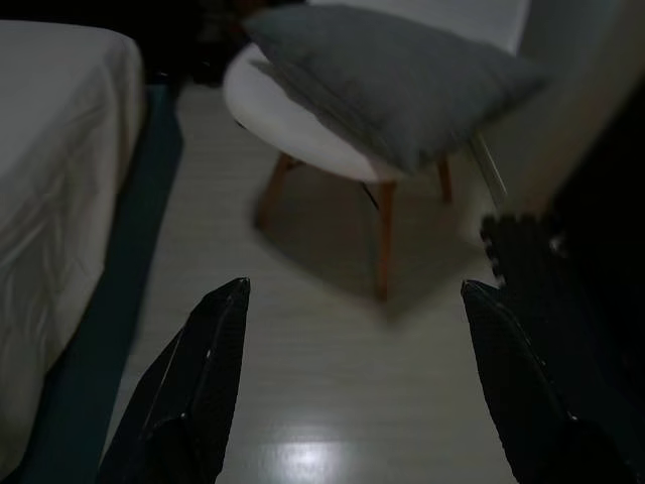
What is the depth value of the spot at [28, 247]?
55.9 cm
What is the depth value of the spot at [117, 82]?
83.9 cm
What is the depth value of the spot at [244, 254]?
99.3 cm
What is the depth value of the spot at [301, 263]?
97.6 cm
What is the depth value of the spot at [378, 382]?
83.2 cm
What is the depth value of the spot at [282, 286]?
94.1 cm
